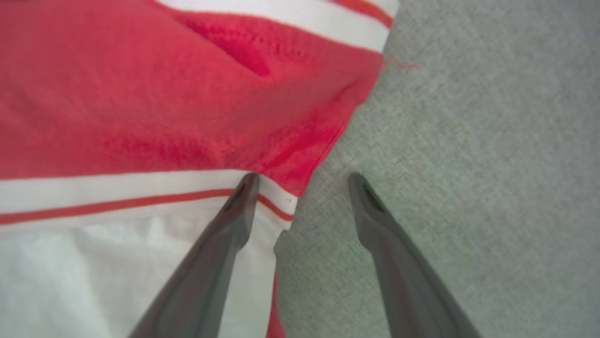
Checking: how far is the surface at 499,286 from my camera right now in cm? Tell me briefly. The depth is 10.5 cm.
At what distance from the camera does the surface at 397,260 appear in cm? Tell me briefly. Maybe 6.8 cm.
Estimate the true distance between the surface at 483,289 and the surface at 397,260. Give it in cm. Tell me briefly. Around 7.7 cm, point to point.
